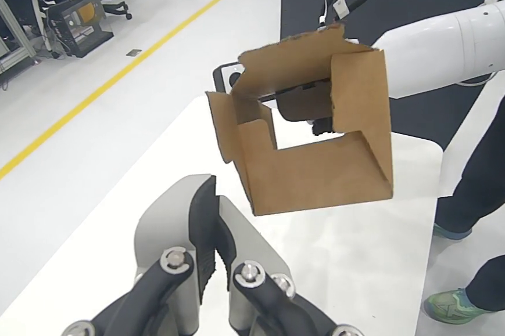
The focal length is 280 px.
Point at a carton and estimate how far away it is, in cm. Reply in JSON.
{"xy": [314, 181], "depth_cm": 16.1}
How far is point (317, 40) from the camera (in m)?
0.115
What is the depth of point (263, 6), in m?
2.772
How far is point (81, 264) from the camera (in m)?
0.511
